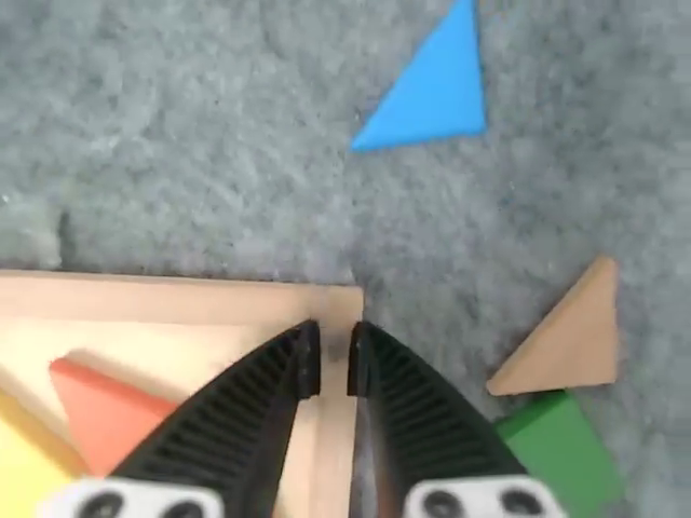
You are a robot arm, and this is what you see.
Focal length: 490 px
From where this photo was taken, how far away is point (212, 278)? Answer: 5.4 inches
How far would I have to move to get from point (222, 288) to point (501, 97) in a straight line? Answer: 3.7 inches
Report the depth value at point (114, 206). Answer: 5.3 inches
Depth estimate for point (501, 97), please. Answer: 5.4 inches
I need the actual distance from point (459, 301) to point (90, 194), not the on-screen one. Answer: 4.2 inches
Find the distance between point (459, 301) and the camera. Answer: 5.7 inches
Report the point-to-point distance between point (114, 206) and point (590, 280). Answer: 5.3 inches
What's the distance from my viewpoint to point (222, 288)? Answer: 5.2 inches
